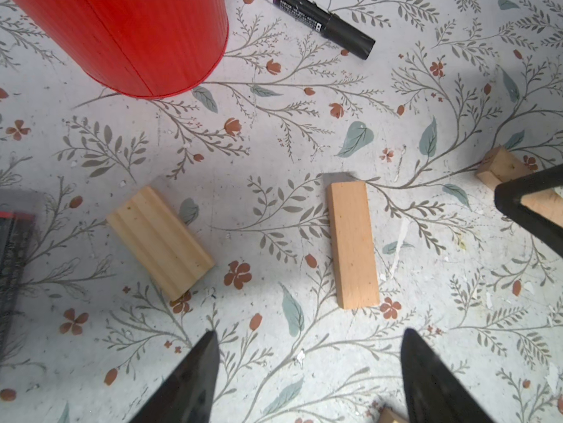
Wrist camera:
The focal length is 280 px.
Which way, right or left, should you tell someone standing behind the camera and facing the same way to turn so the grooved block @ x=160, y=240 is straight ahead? left
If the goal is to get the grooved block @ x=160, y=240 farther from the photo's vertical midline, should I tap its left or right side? right
